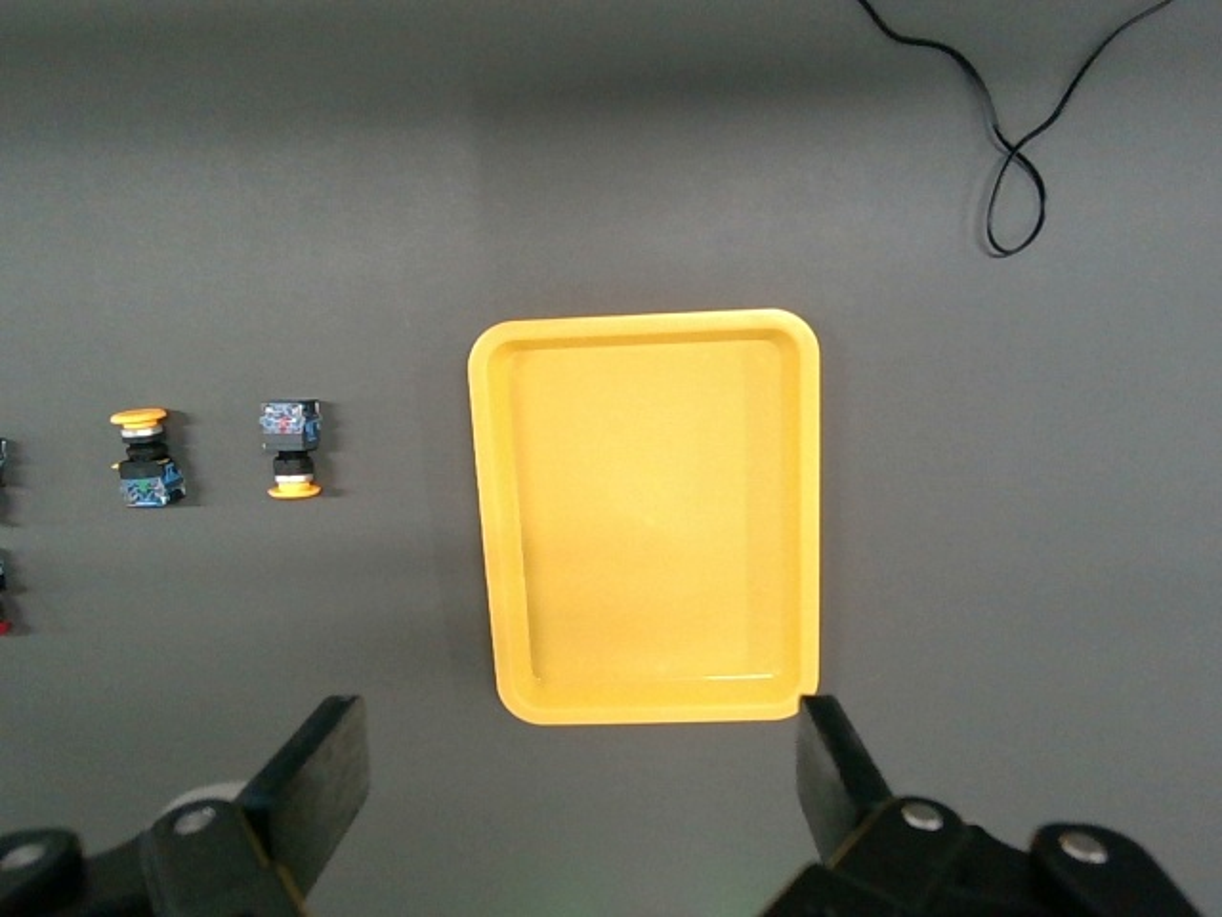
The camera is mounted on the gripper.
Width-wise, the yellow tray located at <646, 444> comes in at 26.4 cm.
